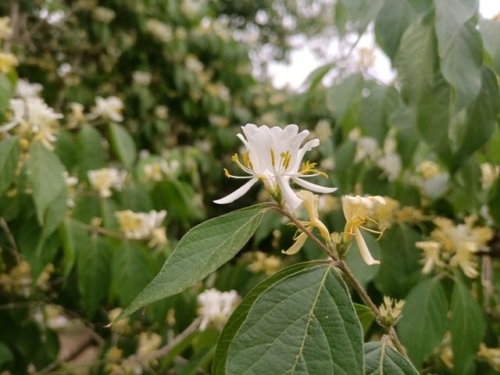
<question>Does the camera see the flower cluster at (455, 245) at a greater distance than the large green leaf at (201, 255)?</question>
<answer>Yes</answer>
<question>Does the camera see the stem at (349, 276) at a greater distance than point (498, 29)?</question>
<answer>No</answer>
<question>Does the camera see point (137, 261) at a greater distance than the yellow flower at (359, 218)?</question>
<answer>Yes</answer>
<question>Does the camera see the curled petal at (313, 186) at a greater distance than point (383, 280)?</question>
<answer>No</answer>
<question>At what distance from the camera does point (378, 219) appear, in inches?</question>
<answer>15.2</answer>
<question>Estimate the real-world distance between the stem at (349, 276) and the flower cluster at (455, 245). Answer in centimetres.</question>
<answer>16.0</answer>
